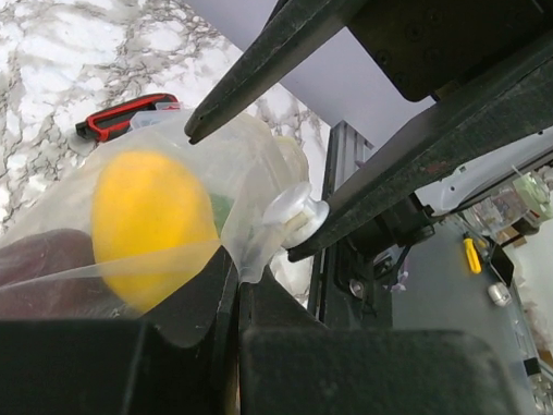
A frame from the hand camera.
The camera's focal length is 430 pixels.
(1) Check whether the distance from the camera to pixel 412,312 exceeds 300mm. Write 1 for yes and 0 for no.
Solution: 1
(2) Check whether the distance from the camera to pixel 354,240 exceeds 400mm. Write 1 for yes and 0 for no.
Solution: 1
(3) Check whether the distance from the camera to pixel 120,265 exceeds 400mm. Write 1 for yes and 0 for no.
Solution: 0
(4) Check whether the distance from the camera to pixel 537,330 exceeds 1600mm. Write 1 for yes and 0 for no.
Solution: 1
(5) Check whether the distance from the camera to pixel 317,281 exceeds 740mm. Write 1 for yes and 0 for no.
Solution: 0
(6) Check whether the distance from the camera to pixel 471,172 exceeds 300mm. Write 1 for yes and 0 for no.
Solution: 1
